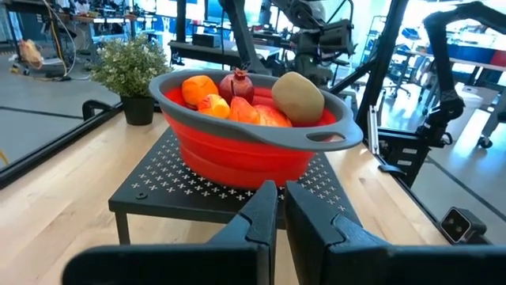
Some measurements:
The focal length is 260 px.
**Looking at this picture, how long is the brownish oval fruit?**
About 6.8 cm.

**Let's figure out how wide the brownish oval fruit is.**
About 4.5 cm.

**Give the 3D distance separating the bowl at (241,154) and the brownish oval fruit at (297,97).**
About 11.7 cm.

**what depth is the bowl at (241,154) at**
About 20.4 cm.

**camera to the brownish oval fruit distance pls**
About 28.5 cm.

